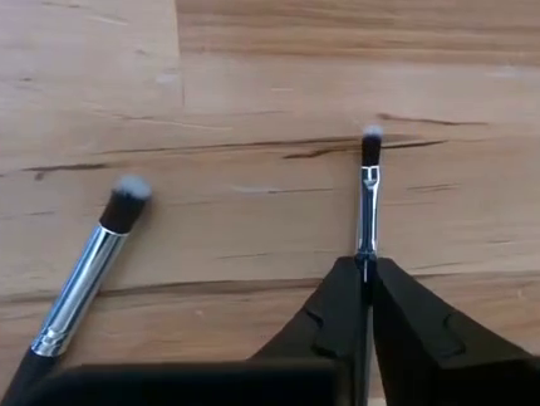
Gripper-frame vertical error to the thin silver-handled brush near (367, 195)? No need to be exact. Up by 2 centimetres
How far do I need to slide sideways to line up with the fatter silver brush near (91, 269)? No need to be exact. Left by 7 centimetres
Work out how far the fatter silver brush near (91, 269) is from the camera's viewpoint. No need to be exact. 10 centimetres
